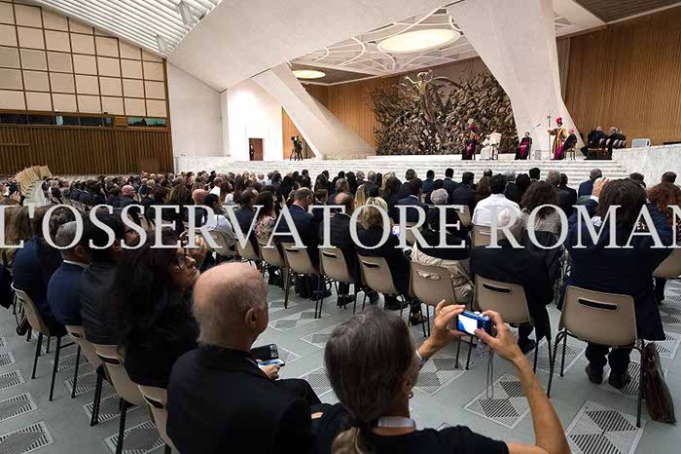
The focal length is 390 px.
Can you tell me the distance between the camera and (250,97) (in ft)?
75.8

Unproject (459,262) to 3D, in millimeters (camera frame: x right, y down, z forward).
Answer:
(989, 295, 3221)

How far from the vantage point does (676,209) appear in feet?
11.3

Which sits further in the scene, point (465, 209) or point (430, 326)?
point (465, 209)

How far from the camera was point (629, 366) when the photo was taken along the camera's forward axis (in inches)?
116

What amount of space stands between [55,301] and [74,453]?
2.93ft

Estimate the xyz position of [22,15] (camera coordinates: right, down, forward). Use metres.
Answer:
(-14.45, -9.63, 17.66)

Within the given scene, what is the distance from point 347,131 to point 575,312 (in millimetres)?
21387

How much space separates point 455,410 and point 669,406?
4.06 ft

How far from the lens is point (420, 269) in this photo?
309 cm

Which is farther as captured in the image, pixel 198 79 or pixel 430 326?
pixel 198 79

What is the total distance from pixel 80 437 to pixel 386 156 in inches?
798

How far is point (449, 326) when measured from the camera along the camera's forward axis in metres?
1.21

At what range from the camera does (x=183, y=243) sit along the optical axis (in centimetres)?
270

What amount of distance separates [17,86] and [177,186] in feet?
61.0

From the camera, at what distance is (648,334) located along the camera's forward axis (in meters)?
2.34

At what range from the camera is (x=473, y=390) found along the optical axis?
2.72 metres

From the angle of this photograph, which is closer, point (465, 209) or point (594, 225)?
point (594, 225)

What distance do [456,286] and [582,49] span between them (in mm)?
17432

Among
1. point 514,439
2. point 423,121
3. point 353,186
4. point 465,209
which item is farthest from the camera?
point 423,121

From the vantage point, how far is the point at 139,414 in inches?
102

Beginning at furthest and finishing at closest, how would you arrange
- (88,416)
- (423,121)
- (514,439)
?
(423,121)
(88,416)
(514,439)

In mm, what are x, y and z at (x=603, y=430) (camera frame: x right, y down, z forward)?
(1544, 1190, 2277)
